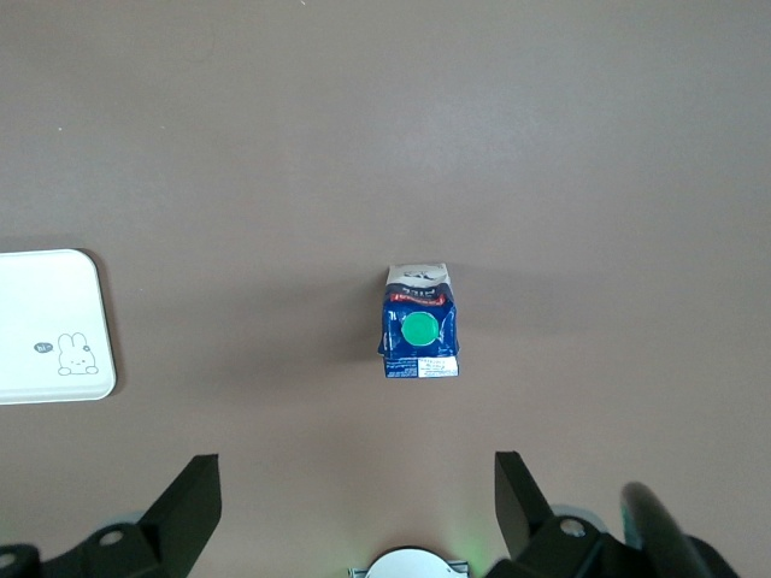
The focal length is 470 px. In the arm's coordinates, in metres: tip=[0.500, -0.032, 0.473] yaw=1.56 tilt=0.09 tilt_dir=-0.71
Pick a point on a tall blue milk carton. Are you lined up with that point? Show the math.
Tall blue milk carton: at (418, 343)
Going straight down, the gripper lands at: (393, 289)
Gap right in the picture ~ 0.025 m
Gap up in the picture ~ -0.042 m
Picture right, in the arm's axes = (cos(yaw), sin(yaw)) = (cos(1.56), sin(1.56)) = (0.011, 1.000)
Picture up, in the arm's axes = (-sin(yaw), cos(yaw)) = (-1.000, 0.011)
Move = gap right * picture right + gap up * picture up = 0.025 * (0.011, 1.000) + (-0.042) * (-1.000, 0.011) = (0.042, 0.025) m
New position = tip + move = (0.500, -0.032) + (0.042, 0.025) = (0.542, -0.007) m
Length of the move = sqrt(0.042**2 + 0.025**2) = 0.049 m
Lined up (within 0.02 m)? 0.049 >= 0.02, so no
